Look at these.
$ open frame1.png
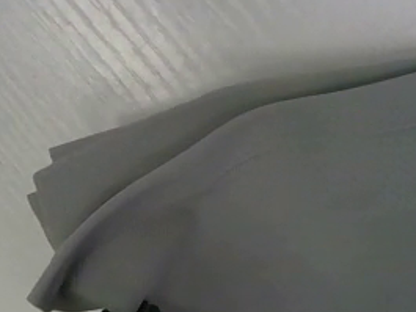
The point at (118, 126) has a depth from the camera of 16.7 cm.
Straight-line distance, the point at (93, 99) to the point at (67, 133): 1.3 cm.
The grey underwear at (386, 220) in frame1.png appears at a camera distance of 15.1 cm.
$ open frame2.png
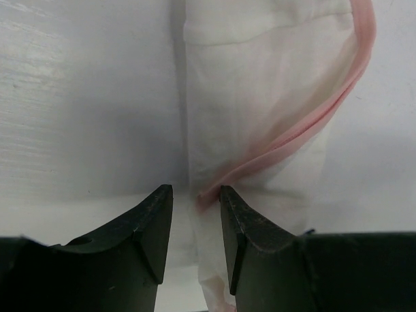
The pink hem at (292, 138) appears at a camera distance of 15.2 cm.
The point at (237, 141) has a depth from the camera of 14.3 cm.
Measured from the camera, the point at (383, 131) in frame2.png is 18.1 cm away.
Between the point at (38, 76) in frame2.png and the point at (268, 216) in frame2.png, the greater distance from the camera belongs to the point at (268, 216) in frame2.png.
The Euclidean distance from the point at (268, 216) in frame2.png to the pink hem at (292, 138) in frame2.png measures 5.9 cm.
